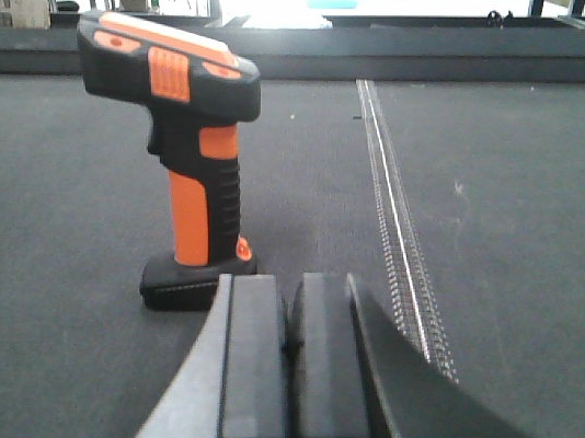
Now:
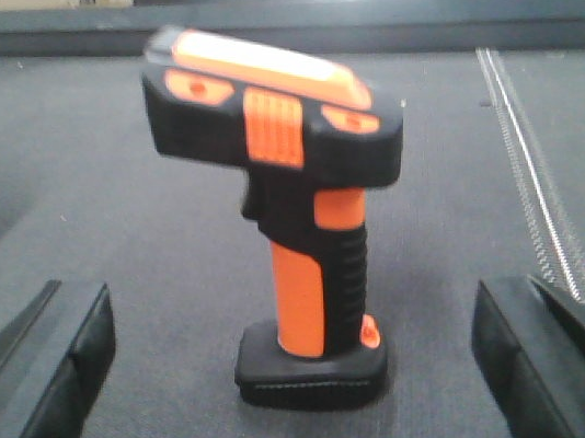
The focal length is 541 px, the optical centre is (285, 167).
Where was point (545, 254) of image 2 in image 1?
[383, 213]
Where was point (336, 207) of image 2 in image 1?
[216, 141]
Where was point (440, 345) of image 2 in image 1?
[299, 268]
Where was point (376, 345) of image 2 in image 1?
[248, 259]
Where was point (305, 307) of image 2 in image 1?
[194, 225]
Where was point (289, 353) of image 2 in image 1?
[182, 264]
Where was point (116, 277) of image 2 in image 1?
[38, 236]
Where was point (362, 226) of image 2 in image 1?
[235, 157]
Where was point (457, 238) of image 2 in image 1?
[322, 204]
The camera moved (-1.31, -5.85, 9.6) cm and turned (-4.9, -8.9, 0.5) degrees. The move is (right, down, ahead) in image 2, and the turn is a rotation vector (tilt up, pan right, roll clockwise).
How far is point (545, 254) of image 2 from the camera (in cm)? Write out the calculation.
In image 1: (383, 213)
Lens distortion: small
Corrected for the turn = (383, 213) rotated by (4.9, 8.9, -0.5) degrees = (473, 166)
Parallax in y = 166 - 254 = -88 px
Pixels from centre = 166 - 167 = -1 px
Depth = (focal length · move down - pixels from centre · move ahead) / parallax = (541 · (-5.85) - (-1) · 9.6) / (-88) = (-3164.85 - (-9.6)) / (-88) = -3155.25 / (-88) = 35.9 cm
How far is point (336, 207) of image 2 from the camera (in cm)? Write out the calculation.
In image 1: (216, 141)
Lens distortion: small
Corrected for the turn = (216, 141) rotated by (4.9, 8.9, -0.5) degrees = (300, 95)
Parallax in y = 95 - 207 = -112 px
Pixels from centre = 95 - 167 = -72 px
Depth = (focal length · move down - pixels from centre · move ahead) / parallax = (541 · (-5.85) - (-72) · 9.6) / (-112) = (-3164.85 - (-691.2)) / (-112) = -2473.65 / (-112) = 22.1 cm
